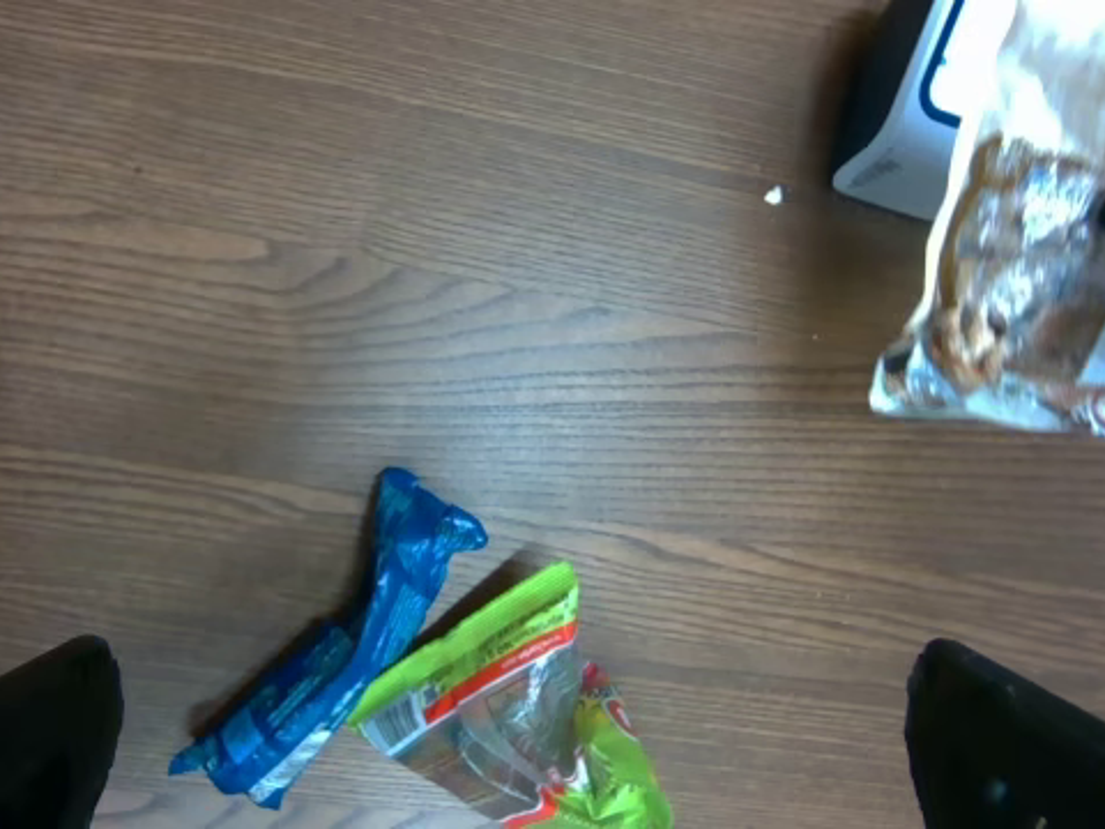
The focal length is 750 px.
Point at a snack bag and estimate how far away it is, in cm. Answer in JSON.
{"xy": [486, 712], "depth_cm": 34.5}
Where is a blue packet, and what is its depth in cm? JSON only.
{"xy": [261, 744], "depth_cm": 34.1}
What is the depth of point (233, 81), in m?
0.385
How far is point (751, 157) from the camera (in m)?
0.435
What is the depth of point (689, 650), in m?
0.420
